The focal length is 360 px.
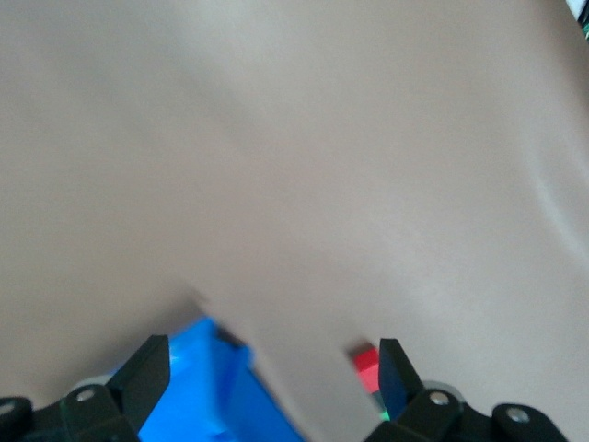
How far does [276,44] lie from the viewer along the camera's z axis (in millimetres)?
356

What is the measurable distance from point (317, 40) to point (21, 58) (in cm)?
30.2

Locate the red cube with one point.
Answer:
(365, 361)

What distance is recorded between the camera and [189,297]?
1.399ft

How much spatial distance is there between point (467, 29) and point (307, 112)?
0.180 meters

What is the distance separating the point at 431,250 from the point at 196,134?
29.3cm

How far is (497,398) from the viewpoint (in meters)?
0.462

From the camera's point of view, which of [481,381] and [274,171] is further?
[481,381]

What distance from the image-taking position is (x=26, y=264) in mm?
414

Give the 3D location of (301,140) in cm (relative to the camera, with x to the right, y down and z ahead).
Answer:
(0.4, -9.0, 37.8)

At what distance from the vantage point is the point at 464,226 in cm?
41.2

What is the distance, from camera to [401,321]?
0.437 meters

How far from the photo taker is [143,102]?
368 mm

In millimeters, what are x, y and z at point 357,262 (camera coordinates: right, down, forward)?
(70, 44, 415)

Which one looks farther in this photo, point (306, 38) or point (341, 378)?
point (341, 378)

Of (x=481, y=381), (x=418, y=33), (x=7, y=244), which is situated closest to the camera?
(x=418, y=33)

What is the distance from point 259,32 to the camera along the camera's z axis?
0.353 metres

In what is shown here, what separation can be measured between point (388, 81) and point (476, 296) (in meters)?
0.273
